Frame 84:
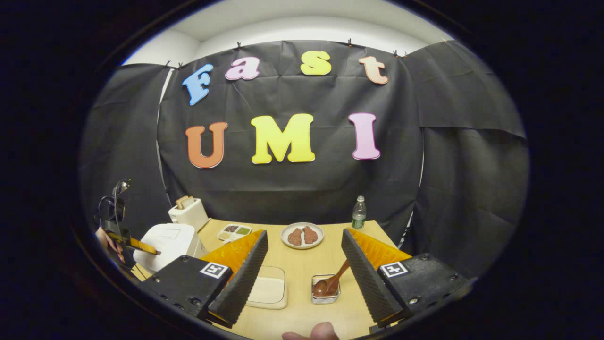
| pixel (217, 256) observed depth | 82 millimeters |
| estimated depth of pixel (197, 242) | 380 millimeters |
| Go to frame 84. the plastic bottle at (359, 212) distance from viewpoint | 612 millimeters |
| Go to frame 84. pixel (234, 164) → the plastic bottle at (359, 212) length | 737 millimeters |
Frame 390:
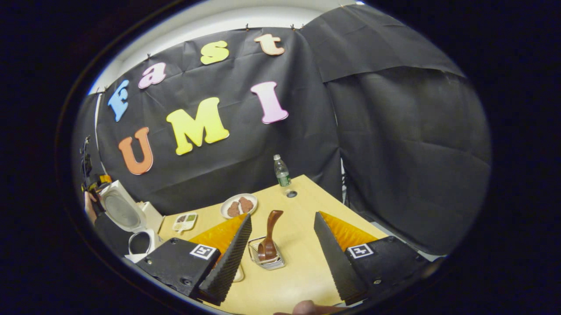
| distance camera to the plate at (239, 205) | 667 millimeters |
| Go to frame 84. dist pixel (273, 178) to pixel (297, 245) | 437 millimeters |
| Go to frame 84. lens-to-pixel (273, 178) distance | 856 millimeters |
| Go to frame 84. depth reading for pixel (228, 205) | 859 millimeters |
